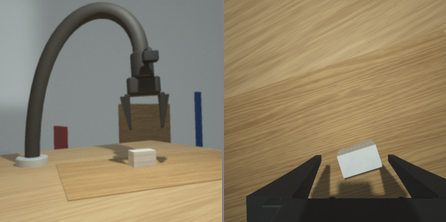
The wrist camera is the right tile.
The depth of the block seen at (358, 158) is 21.4 centimetres.
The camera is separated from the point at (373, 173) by 25.0 centimetres.
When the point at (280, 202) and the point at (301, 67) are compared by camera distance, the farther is the point at (301, 67).
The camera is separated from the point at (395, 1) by 25.1 centimetres.
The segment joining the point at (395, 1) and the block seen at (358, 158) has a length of 29.6 centimetres.
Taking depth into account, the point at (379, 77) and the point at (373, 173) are 18.0 centimetres apart.
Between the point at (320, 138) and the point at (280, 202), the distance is 19.2 centimetres.
